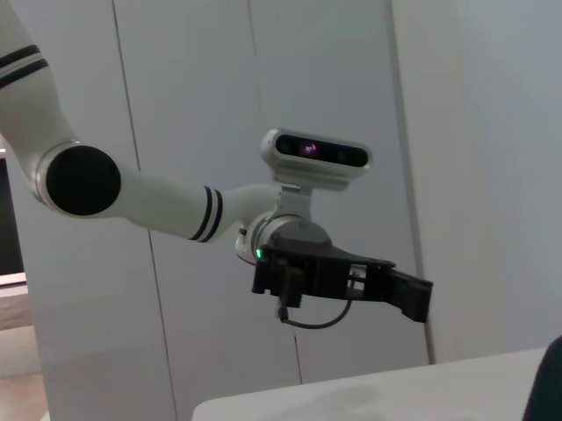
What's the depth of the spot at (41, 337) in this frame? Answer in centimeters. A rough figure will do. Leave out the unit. 152
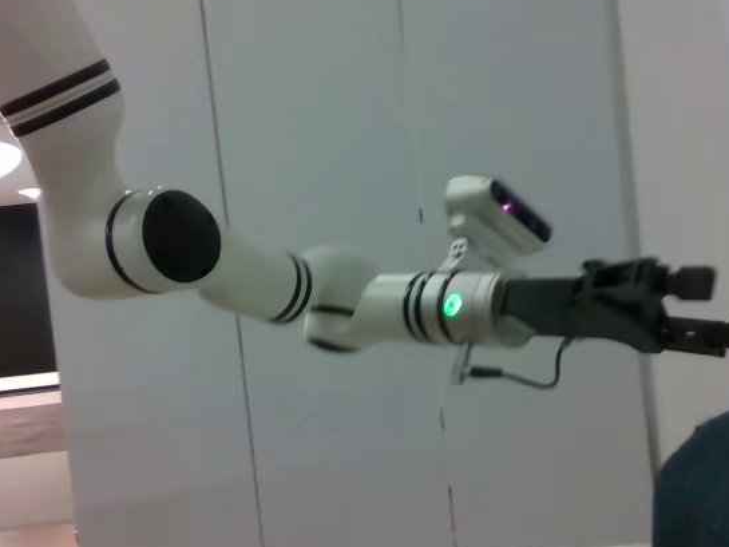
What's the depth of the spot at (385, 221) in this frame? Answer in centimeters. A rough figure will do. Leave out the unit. 152
